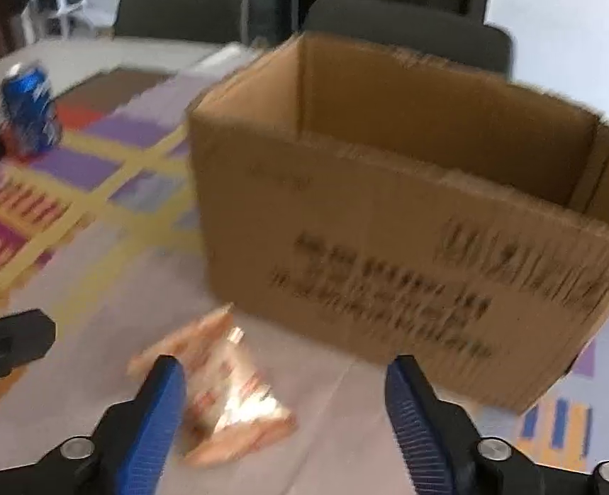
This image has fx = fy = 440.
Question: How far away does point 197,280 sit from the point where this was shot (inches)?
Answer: 12.7 in.

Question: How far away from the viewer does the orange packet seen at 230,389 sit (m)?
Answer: 0.217 m.

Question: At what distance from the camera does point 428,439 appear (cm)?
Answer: 8.4 cm.

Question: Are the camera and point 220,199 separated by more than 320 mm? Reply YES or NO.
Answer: NO.

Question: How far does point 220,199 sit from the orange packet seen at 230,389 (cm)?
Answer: 10.1 cm.

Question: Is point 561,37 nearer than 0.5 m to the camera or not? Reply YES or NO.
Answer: NO.

